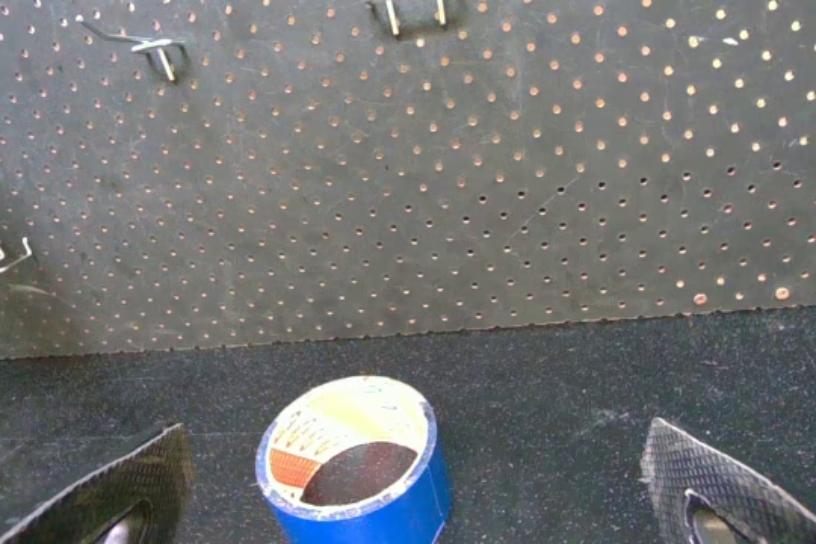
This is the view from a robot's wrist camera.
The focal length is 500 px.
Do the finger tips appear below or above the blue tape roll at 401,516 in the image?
Above.
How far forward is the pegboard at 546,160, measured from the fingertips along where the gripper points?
24.0 centimetres.
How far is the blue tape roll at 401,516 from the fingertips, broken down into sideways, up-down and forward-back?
Left 0.8 centimetres, then down 11.9 centimetres, then forward 6.6 centimetres.
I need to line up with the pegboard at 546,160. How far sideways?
Right 7.7 centimetres.
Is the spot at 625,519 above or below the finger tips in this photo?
Below.
